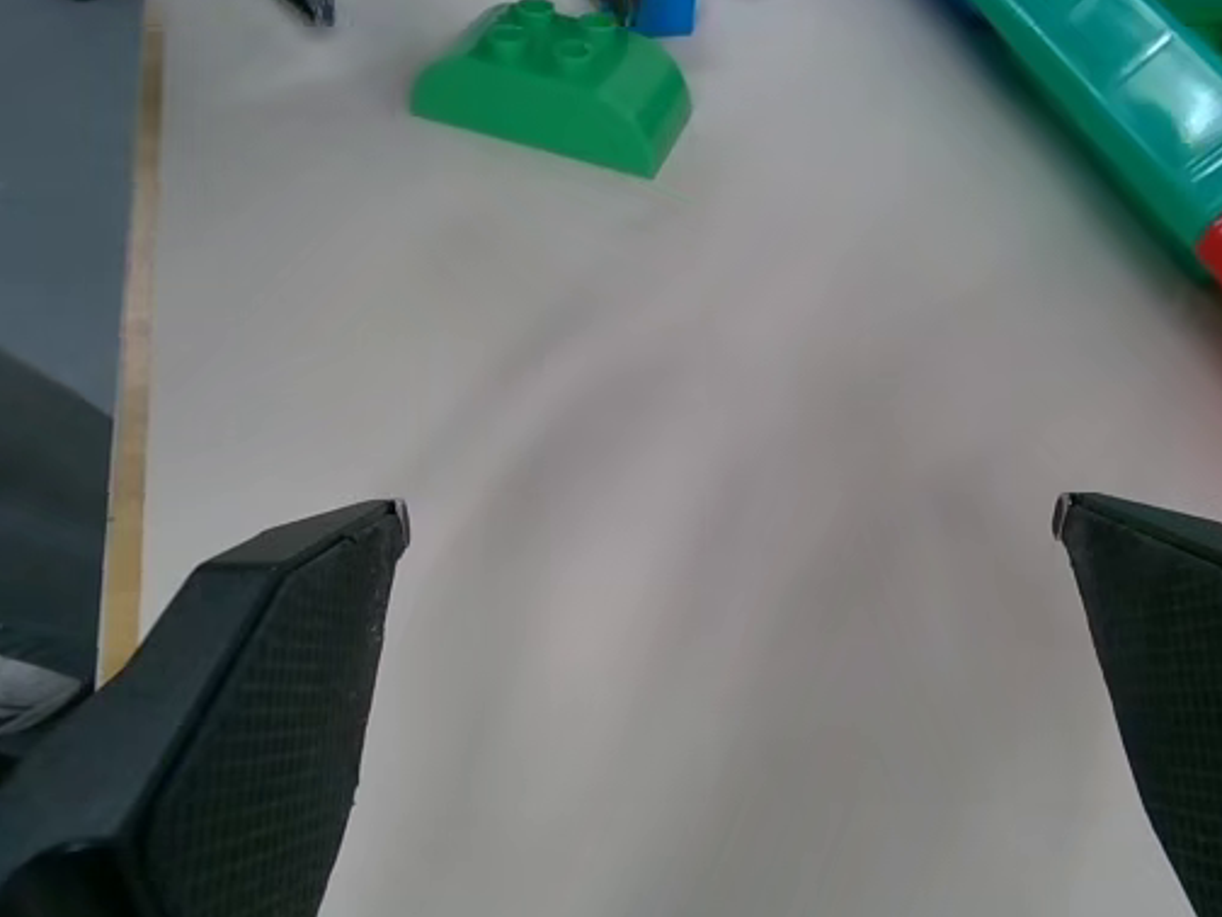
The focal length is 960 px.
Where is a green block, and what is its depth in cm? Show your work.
Position in the image: (578, 88)
Endpoints: (451, 48), (690, 113)
Size in the image = √((690 - 451)² + (113 - 48)²) = 248 px
Real size ≈ 5.8 cm
Distance = focal length × real size / size in the image = 960 × 5.8 / 248 = 22.5 cm
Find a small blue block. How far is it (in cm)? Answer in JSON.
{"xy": [665, 15], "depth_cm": 26.2}
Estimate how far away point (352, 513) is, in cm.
9.0
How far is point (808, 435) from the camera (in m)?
0.182
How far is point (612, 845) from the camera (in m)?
0.132
